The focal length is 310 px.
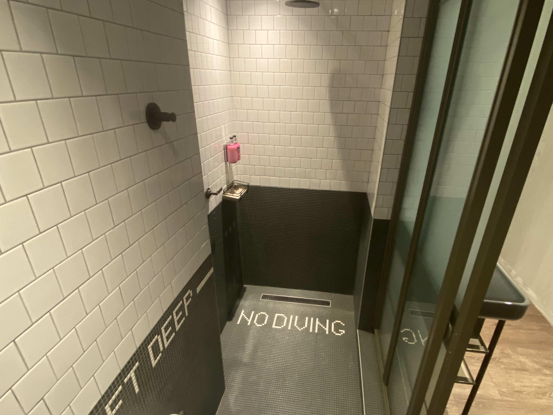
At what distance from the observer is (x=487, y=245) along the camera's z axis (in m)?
0.88

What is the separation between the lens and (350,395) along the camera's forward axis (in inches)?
74.2

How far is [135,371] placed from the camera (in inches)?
40.9

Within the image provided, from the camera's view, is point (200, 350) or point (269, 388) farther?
point (269, 388)

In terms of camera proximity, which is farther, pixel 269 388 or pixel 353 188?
pixel 353 188

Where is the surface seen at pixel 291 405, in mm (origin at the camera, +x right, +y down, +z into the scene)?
(95, 1195, 1820)

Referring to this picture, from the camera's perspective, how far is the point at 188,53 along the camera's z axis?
66.1 inches

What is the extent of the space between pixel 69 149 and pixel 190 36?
118 cm

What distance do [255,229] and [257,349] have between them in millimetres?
947

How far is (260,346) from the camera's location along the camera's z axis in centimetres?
225

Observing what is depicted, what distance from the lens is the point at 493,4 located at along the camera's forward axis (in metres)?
1.02

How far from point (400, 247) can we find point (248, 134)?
1377 mm

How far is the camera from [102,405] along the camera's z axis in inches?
35.5

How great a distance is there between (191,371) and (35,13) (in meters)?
1.40

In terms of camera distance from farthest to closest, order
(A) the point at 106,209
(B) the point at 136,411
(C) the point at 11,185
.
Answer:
(B) the point at 136,411
(A) the point at 106,209
(C) the point at 11,185

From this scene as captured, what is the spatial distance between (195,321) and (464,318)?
112cm

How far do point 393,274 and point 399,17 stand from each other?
4.92 ft

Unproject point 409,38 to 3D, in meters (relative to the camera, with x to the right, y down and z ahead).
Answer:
(0.71, -0.89, 1.68)

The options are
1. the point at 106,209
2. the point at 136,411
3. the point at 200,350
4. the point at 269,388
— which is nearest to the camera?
the point at 106,209

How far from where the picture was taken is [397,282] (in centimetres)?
185

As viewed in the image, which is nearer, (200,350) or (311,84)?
(200,350)

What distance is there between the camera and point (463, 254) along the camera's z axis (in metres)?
0.98

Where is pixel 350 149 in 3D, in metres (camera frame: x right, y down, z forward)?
(0.56, -0.42, 2.35)
